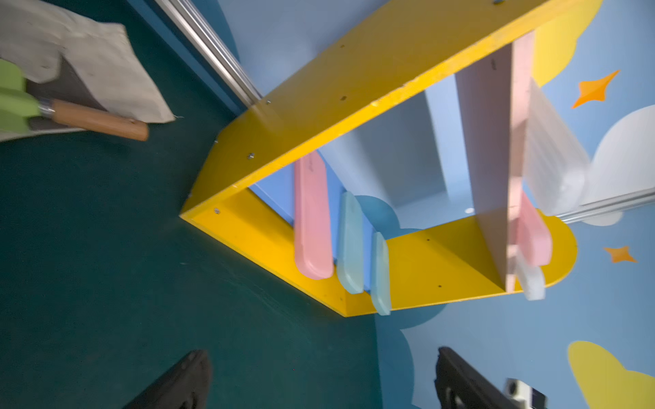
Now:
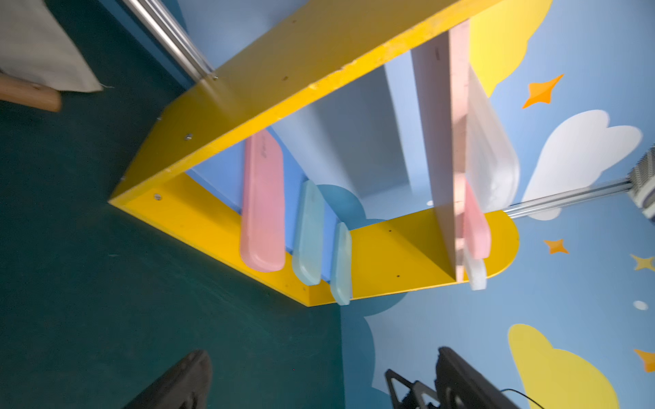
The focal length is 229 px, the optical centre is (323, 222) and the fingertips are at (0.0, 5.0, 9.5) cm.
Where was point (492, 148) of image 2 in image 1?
[559, 150]
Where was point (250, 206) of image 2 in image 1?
[302, 216]
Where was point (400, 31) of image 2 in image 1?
[463, 47]
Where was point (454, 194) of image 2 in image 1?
[509, 199]
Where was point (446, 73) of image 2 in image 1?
[506, 81]
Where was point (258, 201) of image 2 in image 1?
[308, 212]
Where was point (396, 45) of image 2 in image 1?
[458, 61]
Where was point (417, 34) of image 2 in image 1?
[480, 48]
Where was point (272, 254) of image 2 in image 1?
[322, 262]
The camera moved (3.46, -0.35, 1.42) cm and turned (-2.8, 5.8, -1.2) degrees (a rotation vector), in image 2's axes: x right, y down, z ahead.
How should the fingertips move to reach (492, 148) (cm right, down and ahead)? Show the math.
Match in image 1: (559, 150)
Lens distortion: small
Corrected for the turn = (559, 150) rotated by (2.8, -5.8, 1.2) degrees = (520, 149)
Parallax in x = 520 - 492 = 28 px
Pixels from centre = 520 - 323 = 197 px
Depth = (focal length * move right - pixels from centre * move ahead) / parallax = (229 * 3.46 - 197 * 1.42) / 28 = (792.34 - 279.74) / 28 = 512.6 / 28 = 18.3 cm
Right of the camera: about 13.5 cm
Down from the camera: about -5.5 cm
From the fingertips = (right, down, depth) - fingertips = (13.5, -5.5, 18.3) - (0.0, 5.0, 9.5) = (13.5, -10.5, 8.8) cm
Would closing now pinch that exact spot? no
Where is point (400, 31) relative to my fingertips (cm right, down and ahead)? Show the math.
Match in image 1: (463, 47)
Lens distortion: small
Corrected for the turn = (463, 47) rotated by (2.8, -5.8, 1.2) degrees = (441, 42)
Parallax in x = 441 - 400 = 41 px
Pixels from centre = 441 - 323 = 118 px
Depth = (focal length * move right - pixels from centre * move ahead) / parallax = (229 * 3.46 - 118 * 1.42) / 41 = (792.34 - 167.56) / 41 = 624.78 / 41 = 15.2 cm
Right of the camera: about 5.2 cm
Down from the camera: about -11.9 cm
From the fingertips = (right, down, depth) - fingertips = (5.2, -11.9, 15.2) - (0.0, 5.0, 9.5) = (5.2, -16.9, 5.7) cm
Would closing now pinch that exact spot? no
